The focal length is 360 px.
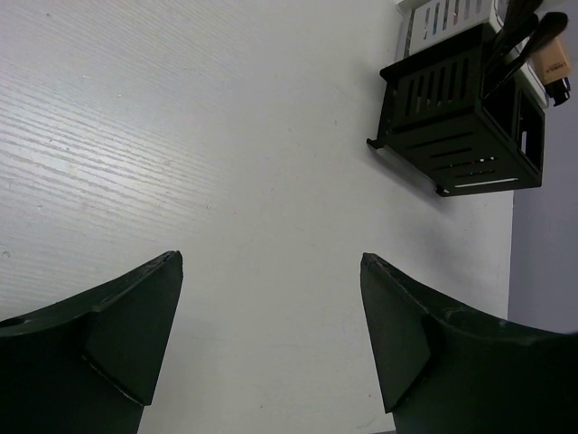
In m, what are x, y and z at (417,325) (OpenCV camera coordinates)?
(0.033, 0.026, 0.086)

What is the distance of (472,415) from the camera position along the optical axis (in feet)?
0.215

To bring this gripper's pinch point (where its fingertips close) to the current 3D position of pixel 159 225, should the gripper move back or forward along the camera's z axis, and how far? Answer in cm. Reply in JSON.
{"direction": "forward", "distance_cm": 12.8}

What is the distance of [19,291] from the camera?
222mm

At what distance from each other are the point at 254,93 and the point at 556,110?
2.416ft

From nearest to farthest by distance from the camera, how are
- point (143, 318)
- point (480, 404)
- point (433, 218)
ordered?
point (480, 404) < point (143, 318) < point (433, 218)

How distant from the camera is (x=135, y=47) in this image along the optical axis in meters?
0.272

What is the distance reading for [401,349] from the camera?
98 mm

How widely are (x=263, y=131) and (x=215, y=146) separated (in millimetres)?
56

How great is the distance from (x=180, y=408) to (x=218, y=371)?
4.0cm

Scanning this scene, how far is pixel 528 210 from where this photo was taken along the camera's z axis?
2.400 feet

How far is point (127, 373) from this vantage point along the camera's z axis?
0.101 m

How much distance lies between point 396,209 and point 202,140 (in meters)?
0.279

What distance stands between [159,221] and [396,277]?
213 millimetres

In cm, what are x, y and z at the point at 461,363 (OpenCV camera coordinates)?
(3.3, 2.6, 6.5)

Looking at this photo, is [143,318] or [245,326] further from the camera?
[245,326]

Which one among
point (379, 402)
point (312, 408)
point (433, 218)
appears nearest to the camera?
point (312, 408)

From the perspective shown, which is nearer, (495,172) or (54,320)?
(54,320)

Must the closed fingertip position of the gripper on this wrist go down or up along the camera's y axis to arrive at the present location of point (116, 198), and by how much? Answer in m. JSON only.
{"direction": "up", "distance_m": 0.033}

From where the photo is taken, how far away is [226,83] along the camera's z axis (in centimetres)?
32.0

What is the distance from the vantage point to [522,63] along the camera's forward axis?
371mm

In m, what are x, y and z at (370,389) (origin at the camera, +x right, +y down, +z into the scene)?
(0.105, 0.201, 0.419)

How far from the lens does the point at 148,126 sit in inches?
10.88

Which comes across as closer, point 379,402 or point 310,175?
point 310,175

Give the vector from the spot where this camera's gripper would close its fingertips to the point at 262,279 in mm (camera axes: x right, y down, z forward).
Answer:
(-13, 39, 184)

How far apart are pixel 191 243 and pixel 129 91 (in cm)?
12.7

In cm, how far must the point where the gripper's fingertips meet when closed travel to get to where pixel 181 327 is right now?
17.0
